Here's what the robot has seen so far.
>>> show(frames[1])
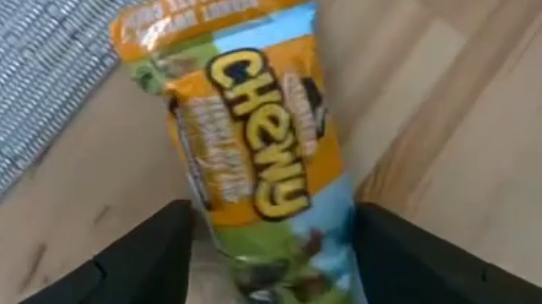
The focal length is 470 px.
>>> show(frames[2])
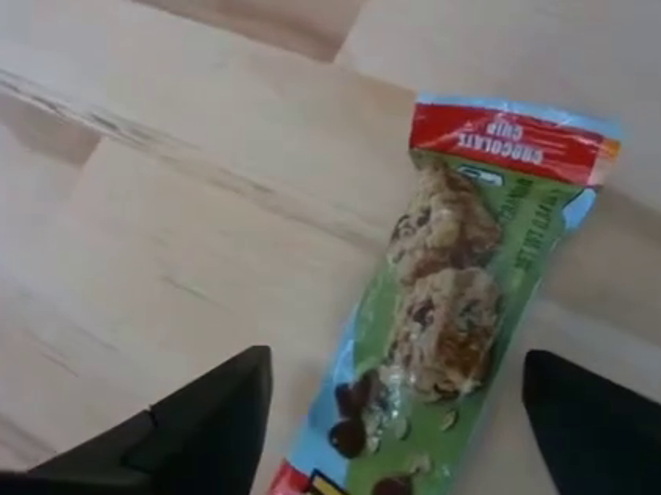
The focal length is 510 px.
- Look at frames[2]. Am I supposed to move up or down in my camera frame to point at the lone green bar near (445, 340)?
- up
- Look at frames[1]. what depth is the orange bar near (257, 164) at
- 0.090 meters
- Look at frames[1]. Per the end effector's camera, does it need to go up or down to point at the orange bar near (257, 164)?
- up
